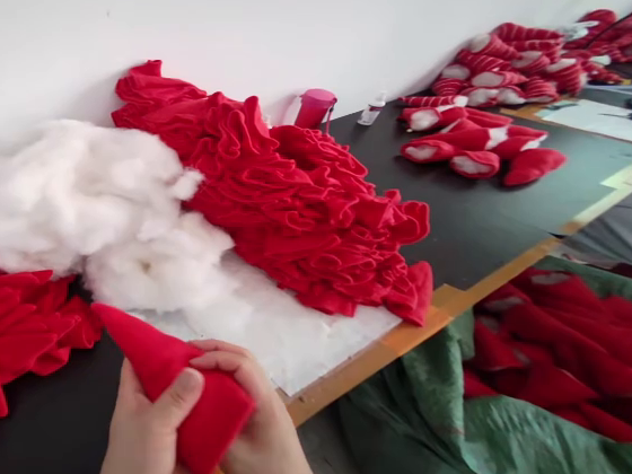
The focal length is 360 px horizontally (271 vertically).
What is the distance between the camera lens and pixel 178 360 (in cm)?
30.2

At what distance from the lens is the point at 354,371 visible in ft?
2.106

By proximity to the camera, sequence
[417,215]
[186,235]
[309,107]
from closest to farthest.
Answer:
1. [186,235]
2. [417,215]
3. [309,107]

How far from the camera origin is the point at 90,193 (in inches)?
17.04

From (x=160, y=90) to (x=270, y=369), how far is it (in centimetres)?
58.1

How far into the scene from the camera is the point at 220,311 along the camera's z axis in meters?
0.567

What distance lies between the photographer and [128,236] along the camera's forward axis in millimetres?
480

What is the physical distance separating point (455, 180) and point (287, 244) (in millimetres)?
687

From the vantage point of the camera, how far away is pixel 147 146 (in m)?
0.452

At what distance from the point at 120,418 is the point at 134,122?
517 millimetres

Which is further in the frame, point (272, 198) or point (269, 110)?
point (269, 110)

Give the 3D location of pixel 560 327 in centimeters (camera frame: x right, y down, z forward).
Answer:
(47.5, 24.4, 127.0)

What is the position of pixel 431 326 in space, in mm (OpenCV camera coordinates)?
(145, 169, 750)

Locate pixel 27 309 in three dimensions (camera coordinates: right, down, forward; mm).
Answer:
(-351, 149, 404)

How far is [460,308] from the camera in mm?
803

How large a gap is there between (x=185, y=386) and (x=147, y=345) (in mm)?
50

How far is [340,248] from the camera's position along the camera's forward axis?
63.6cm

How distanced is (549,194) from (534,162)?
0.106 m

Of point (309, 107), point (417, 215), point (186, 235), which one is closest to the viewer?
point (186, 235)

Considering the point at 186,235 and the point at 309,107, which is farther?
the point at 309,107

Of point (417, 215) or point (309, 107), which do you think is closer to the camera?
point (417, 215)

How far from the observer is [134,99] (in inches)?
20.31

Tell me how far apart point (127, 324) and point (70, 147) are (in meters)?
0.318
